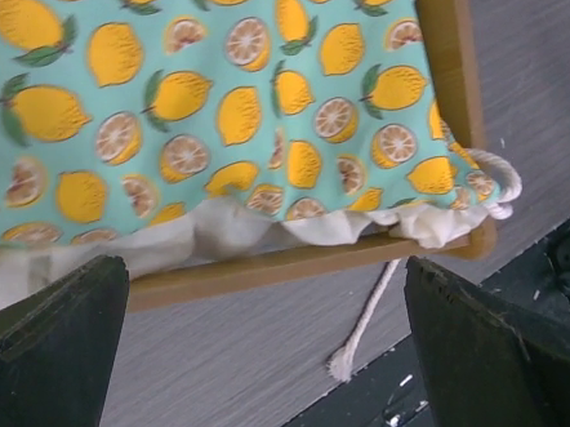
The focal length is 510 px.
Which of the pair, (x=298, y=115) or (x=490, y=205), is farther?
(x=490, y=205)

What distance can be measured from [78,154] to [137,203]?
0.028m

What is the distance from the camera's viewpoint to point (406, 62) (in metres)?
0.223

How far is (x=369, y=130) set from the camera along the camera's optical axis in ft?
0.742

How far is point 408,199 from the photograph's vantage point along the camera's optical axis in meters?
0.236

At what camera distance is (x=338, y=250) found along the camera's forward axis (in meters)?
0.278

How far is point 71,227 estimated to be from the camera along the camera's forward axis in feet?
0.604

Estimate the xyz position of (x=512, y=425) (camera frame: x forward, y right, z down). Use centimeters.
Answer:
(8.4, 3.8, 3.5)

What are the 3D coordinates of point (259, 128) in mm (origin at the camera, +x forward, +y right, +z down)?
(202, -10, -34)

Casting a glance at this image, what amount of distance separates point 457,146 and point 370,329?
0.598 feet

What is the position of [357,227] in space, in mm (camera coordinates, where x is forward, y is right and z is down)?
(259, 37, 7)

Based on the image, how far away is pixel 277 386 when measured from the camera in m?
0.370

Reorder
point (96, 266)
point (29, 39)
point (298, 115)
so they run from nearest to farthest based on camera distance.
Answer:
point (96, 266) < point (29, 39) < point (298, 115)

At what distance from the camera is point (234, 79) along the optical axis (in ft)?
0.637

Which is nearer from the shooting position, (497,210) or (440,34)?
(497,210)

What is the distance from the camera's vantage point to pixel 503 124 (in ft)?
1.448

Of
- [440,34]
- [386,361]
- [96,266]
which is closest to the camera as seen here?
[96,266]

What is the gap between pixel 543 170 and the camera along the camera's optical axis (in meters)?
0.461

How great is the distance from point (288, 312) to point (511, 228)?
21.9 centimetres

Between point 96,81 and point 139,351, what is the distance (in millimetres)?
210

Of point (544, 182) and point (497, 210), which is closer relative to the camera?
point (497, 210)

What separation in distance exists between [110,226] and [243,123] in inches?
2.52

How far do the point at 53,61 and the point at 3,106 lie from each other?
0.90 inches
